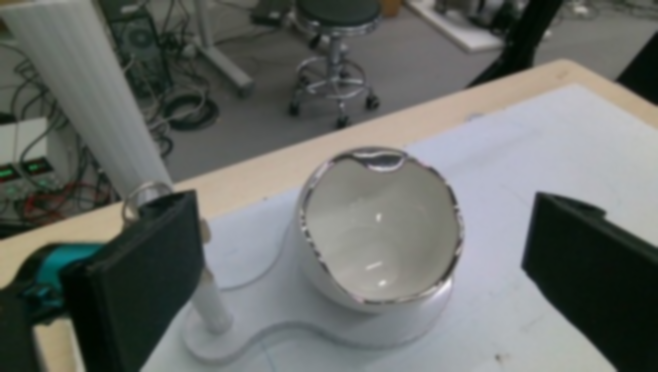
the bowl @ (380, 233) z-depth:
12.8 inches
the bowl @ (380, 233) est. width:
5.1 inches
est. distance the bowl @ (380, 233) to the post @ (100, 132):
10.2 inches
